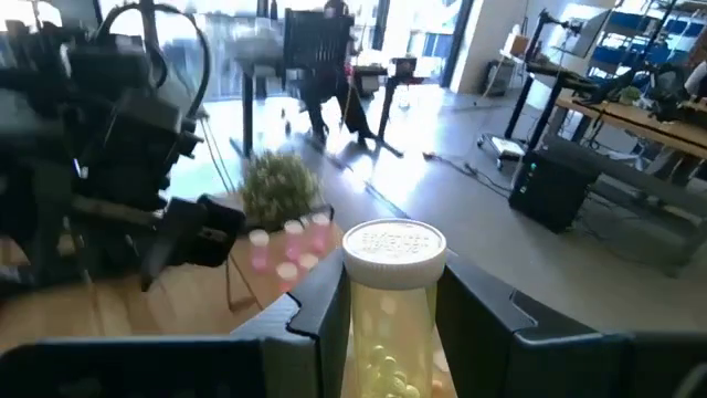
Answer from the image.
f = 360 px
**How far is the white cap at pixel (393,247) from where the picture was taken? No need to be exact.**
~3 in

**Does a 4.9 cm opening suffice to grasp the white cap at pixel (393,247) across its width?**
yes

